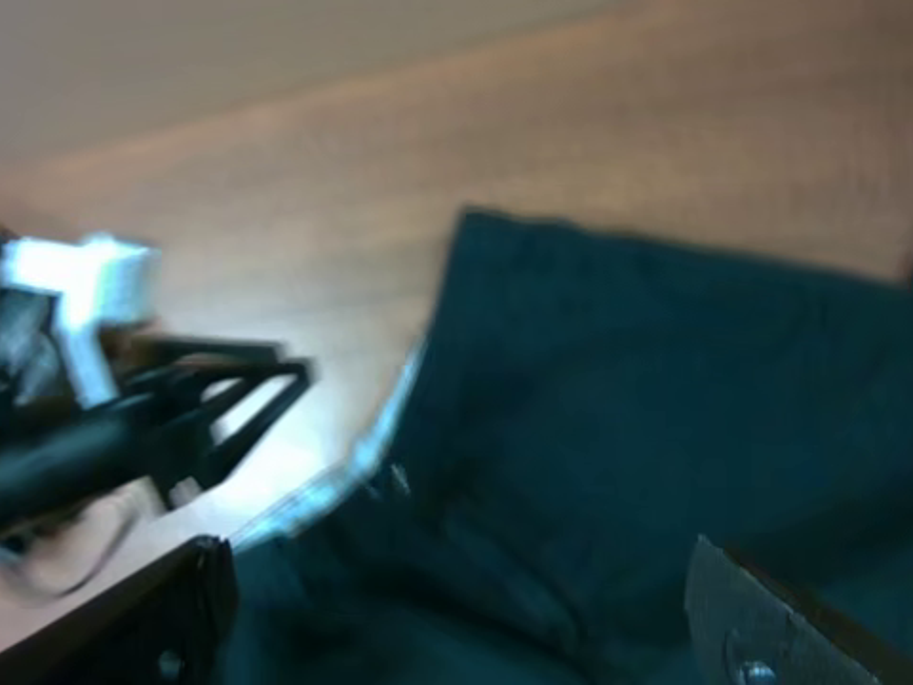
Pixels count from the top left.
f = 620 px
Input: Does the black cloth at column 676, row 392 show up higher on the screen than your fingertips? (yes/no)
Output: yes
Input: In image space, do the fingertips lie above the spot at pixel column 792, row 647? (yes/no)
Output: yes
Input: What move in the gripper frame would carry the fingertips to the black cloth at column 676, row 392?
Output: right 13.7cm; down 12.4cm; forward 27.6cm
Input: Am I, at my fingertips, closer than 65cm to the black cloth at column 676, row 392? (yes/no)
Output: yes
